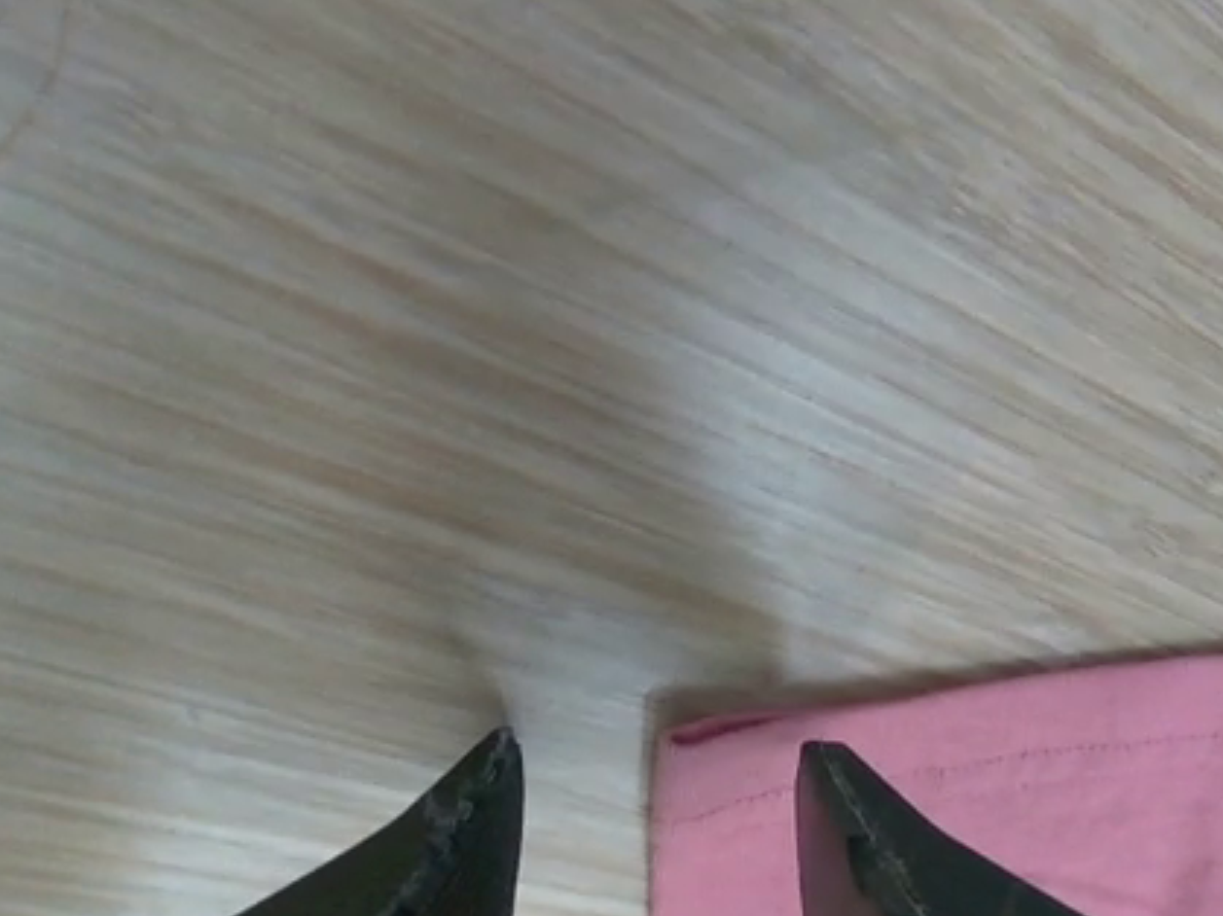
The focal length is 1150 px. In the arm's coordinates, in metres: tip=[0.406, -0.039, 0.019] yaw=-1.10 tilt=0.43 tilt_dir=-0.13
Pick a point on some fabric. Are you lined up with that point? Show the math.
Fabric: pixel (1204, 803)
Going straight down, the gripper lands at: (653, 730)
Error right in the image ≈ 0.095 m
Error up in the image ≈ -0.033 m
Image right, in the arm's axes = (cos(yaw), sin(yaw)) = (cos(-1.10), sin(-1.10)) = (0.454, -0.891)
Image up, in the arm's axes = (-sin(yaw), cos(yaw)) = (0.891, 0.454)
Move = error right × image right + error up × image up = 0.095 × (0.454, -0.891) + (-0.033) × (0.891, 0.454) = (0.014, -0.100) m
Goal = tip + move = (0.406, -0.039) + (0.014, -0.100) = (0.420, -0.139) m
Distance to move = √(0.014² + (-0.100)²) = 0.101 m
Lined up (within 0.02 m)? 0.101 ≥ 0.02, so no
